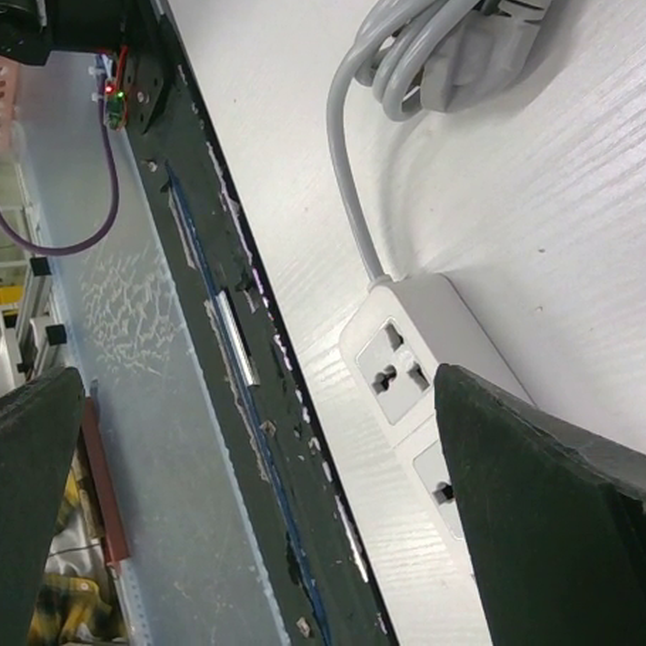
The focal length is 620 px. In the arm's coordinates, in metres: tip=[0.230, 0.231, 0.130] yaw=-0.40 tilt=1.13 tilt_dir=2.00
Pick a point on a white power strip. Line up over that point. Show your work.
White power strip: at (412, 332)
Spot straight below the gripper: (555, 312)
Gap right in the picture ≈ -0.039 m
Gap up in the picture ≈ -0.012 m
Picture right, in the arm's axes = (cos(yaw), sin(yaw)) = (cos(-0.40), sin(-0.40)) = (0.921, -0.389)
Picture up, in the arm's axes = (-sin(yaw), cos(yaw)) = (0.389, 0.921)
Move = gap right × picture right + gap up × picture up = -0.039 × (0.921, -0.389) + (-0.012) × (0.389, 0.921) = (-0.041, 0.004) m
Target = tip + move = (0.230, 0.231) + (-0.041, 0.004) = (0.189, 0.235) m
Distance to move = √((-0.041)² + 0.004²) = 0.041 m
Lined up already (within 0.02 m)? 0.041 ≥ 0.02, so no
